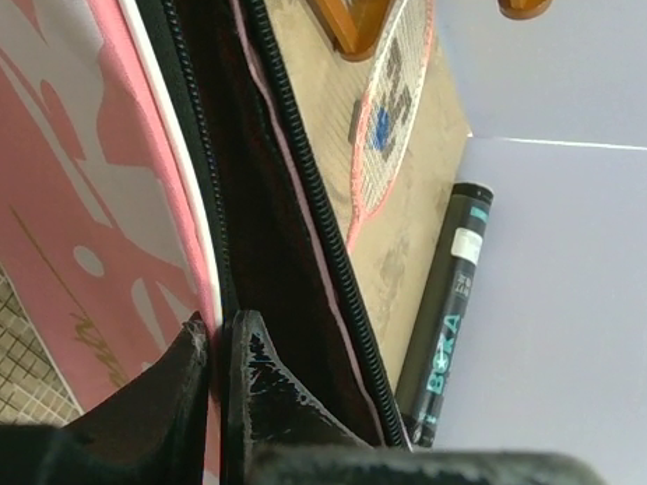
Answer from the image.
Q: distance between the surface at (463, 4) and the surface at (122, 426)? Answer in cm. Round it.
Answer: 75 centimetres
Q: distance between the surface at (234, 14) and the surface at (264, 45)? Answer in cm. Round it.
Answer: 1 centimetre
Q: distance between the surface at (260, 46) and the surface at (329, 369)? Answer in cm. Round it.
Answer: 9 centimetres
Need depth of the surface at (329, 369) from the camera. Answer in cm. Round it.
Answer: 17 centimetres
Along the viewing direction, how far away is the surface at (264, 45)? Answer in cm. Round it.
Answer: 13 centimetres
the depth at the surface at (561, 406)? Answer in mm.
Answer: 829 millimetres
